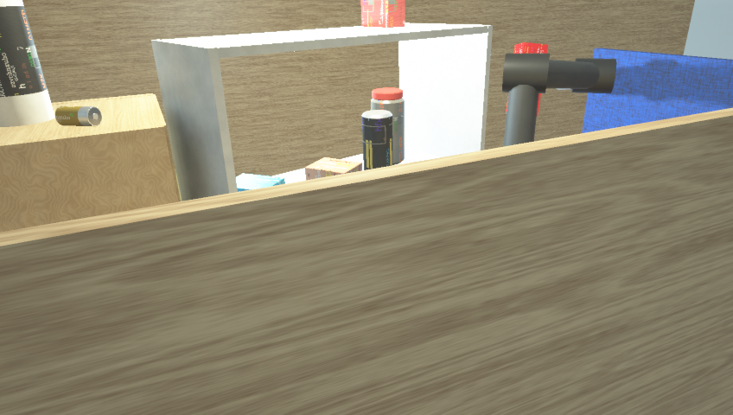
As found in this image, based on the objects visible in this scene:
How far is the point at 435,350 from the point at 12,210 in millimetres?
537

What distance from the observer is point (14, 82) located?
64.5cm

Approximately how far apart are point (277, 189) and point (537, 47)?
136.6cm

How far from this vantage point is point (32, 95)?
0.664 meters

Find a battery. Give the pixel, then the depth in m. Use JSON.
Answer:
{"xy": [79, 116], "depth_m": 0.633}

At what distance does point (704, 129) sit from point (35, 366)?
0.548 meters

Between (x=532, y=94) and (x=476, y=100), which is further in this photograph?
(x=532, y=94)

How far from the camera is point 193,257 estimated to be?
289 millimetres

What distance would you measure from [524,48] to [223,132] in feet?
3.691

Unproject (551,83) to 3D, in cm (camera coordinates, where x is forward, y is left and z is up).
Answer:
(109.1, -41.5, 27.8)

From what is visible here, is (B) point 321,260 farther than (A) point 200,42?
No

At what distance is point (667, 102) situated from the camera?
1209 mm

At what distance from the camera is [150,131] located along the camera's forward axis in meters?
0.629

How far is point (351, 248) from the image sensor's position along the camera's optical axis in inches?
13.10

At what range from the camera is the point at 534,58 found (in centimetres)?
102.9

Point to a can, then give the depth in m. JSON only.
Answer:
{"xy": [377, 139], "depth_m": 0.834}

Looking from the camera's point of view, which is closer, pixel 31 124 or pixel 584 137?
pixel 584 137

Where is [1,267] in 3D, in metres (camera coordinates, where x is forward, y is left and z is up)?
(0.249, 0.187, -0.031)

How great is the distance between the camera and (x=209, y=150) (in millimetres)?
671

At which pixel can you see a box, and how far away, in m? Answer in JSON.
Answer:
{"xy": [331, 168], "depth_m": 0.909}
